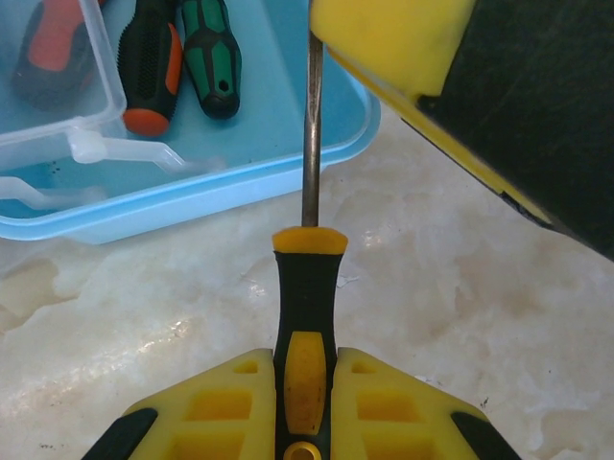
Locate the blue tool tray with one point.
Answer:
[289, 176]

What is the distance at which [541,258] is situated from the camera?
245 millimetres

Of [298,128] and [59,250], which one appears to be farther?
[298,128]

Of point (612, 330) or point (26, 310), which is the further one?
point (612, 330)

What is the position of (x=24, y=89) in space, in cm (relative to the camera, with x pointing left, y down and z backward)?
(12.6, -6.6, -17.0)

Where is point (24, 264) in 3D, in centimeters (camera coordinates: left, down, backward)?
(13.4, 1.5, -18.0)

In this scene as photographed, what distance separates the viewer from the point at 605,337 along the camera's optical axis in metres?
0.244

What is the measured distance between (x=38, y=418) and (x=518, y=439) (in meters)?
0.254

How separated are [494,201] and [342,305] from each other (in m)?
0.124

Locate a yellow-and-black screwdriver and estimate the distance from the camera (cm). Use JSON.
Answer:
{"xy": [305, 288], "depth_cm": 8.1}

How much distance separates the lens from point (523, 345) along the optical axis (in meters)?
0.230

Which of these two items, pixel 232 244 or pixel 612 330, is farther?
pixel 612 330

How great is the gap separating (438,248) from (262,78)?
148mm

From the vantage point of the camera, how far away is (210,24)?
193mm

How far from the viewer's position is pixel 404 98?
0.191 ft

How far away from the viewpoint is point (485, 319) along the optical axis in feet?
0.748

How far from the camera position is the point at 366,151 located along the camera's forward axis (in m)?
0.231

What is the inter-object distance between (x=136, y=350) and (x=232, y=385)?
13.4cm

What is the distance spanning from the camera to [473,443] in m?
0.055
